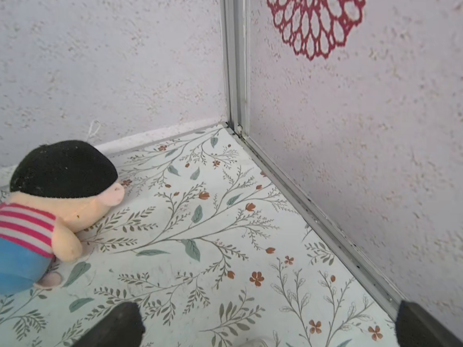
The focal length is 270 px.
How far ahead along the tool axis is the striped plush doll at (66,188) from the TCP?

19.7 centimeters

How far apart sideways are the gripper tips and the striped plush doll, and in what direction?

23.3 centimeters left

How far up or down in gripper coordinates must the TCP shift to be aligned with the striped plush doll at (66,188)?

6.9 centimeters down

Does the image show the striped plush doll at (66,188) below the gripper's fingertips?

no

